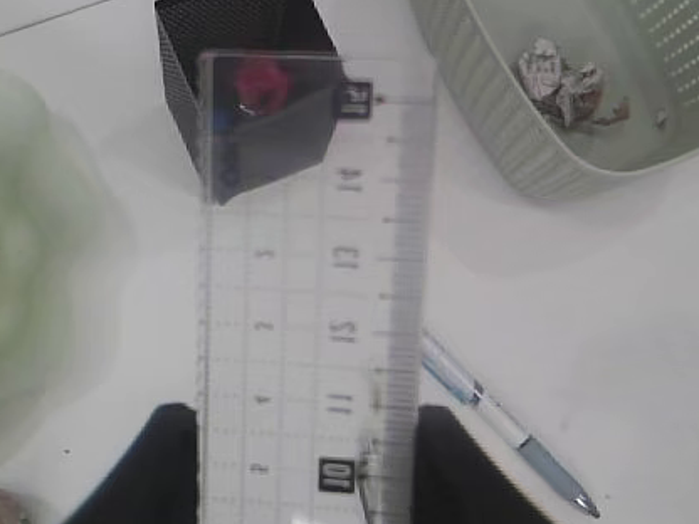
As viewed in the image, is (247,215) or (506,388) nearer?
(247,215)

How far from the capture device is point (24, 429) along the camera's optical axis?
428 mm

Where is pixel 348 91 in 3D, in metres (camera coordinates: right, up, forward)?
(0.000, 0.021, 0.104)

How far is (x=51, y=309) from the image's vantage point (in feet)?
1.424

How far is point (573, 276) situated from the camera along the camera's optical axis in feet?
1.634

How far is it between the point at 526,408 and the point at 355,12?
0.259m

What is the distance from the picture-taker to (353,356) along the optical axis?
0.108 m

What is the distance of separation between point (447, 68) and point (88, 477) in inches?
11.98

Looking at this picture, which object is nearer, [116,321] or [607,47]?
[116,321]

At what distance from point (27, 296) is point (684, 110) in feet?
1.315

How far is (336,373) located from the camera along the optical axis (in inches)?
4.28

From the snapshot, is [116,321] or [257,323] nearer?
[257,323]

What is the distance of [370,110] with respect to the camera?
10.4cm

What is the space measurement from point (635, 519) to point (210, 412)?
418 mm

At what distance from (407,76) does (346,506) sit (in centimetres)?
5.7

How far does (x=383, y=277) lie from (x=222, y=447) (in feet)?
0.103

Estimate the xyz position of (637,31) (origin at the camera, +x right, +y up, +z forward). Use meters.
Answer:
(0.180, 0.145, 0.536)

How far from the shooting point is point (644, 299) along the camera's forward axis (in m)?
0.501

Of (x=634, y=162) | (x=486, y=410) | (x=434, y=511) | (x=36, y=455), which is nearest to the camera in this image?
(x=434, y=511)

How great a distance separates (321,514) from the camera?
11.1cm

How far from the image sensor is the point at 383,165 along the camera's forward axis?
105 millimetres

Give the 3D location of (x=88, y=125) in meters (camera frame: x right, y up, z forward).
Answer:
(-0.152, 0.080, 0.472)

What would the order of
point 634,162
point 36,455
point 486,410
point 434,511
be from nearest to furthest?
point 434,511 → point 36,455 → point 486,410 → point 634,162
